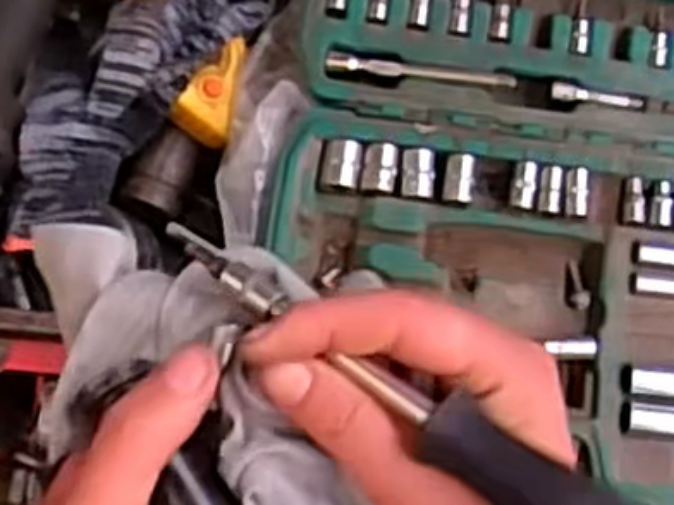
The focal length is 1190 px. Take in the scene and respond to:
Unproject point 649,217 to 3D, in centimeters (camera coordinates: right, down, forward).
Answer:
(16.2, -1.8, 60.2)

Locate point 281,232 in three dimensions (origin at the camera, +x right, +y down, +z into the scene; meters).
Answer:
(-0.027, -0.010, 0.600)

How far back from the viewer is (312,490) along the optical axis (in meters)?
0.353

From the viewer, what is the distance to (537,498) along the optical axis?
31.8 cm

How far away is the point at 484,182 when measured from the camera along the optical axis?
61.9 cm

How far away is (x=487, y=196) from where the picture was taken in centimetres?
61.8

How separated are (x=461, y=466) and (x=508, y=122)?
1.023ft

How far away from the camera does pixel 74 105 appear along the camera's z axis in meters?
0.599

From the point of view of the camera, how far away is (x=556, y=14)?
0.628 m

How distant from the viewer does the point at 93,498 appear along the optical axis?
0.327m

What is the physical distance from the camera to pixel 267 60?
2.136 ft

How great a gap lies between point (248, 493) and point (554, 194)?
12.08 inches

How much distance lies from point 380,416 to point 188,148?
0.353 meters

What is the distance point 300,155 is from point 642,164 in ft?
0.577

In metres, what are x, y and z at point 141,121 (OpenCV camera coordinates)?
(-0.100, -0.069, 0.634)

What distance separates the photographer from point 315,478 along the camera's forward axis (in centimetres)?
35.3

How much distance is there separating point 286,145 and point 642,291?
0.197 metres

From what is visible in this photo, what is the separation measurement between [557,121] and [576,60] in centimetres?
3.5
